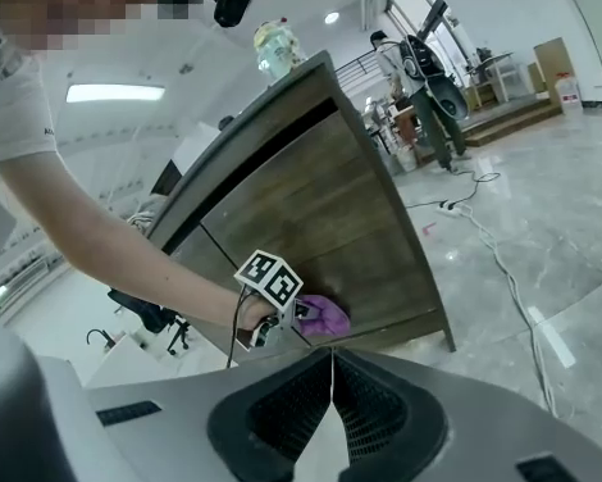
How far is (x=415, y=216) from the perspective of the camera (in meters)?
1.215

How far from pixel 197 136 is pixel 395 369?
4.190m

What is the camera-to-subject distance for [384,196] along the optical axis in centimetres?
29.6

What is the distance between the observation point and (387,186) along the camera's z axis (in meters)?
0.288

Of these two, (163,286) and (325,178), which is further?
(325,178)

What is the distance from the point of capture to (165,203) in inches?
16.53

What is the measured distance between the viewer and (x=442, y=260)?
0.726 metres

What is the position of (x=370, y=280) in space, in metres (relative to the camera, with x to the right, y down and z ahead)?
(0.142, 0.080, 0.373)

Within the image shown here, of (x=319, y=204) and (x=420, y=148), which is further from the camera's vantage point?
(x=420, y=148)

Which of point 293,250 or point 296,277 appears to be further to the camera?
point 293,250

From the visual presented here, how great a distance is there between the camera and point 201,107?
2957 mm

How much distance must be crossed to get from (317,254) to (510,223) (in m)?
0.952

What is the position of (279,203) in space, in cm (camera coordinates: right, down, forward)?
(-3.9, -6.9, 35.5)

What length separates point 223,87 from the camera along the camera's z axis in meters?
2.751

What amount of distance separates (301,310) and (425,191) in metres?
1.644

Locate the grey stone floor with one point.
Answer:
(587, 260)

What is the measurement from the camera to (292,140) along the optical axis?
0.987 feet

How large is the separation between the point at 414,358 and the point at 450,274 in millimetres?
380
